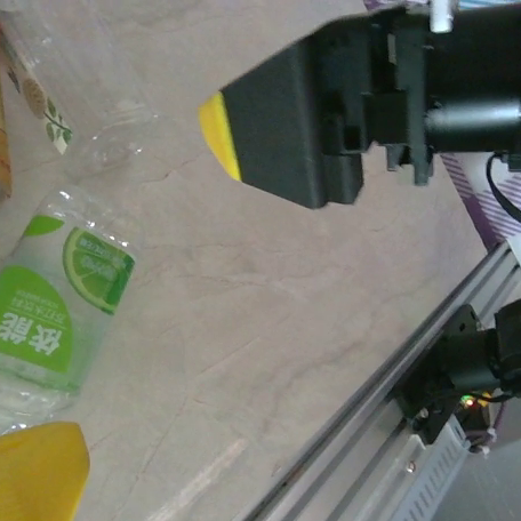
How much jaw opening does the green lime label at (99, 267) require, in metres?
0.034 m
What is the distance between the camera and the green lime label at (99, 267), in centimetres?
23.3 cm
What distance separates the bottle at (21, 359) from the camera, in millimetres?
199 mm
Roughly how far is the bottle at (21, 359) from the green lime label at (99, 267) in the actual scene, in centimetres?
5.7 cm
